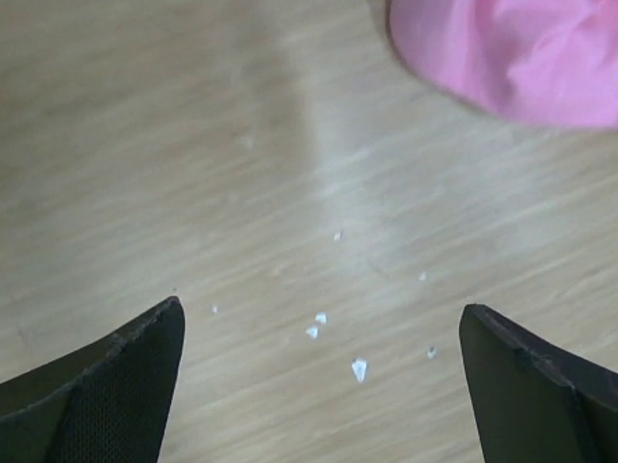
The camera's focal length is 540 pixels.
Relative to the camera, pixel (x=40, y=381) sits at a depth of 91 mm.
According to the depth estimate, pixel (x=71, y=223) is 287 mm from the camera.
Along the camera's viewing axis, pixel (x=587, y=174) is 317 mm out.
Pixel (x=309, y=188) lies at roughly 298 mm from the camera.
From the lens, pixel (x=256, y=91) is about 279 mm away.
